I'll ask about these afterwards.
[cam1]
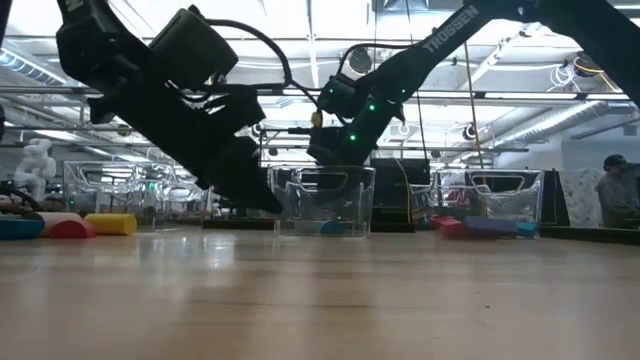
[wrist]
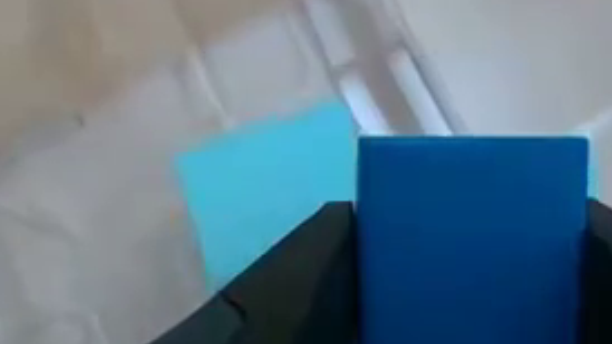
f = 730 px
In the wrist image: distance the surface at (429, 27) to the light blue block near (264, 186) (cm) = 5.6
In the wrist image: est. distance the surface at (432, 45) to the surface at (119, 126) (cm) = 7.5
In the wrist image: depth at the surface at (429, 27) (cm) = 16.7
